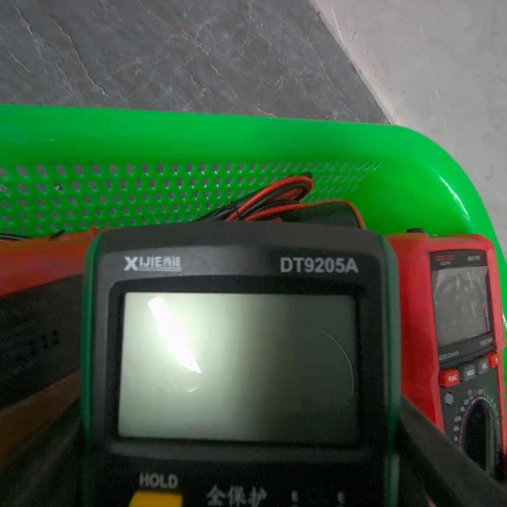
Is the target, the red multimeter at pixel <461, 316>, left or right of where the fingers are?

right

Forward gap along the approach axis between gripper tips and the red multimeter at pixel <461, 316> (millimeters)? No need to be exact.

57 mm

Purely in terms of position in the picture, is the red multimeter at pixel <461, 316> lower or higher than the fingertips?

higher

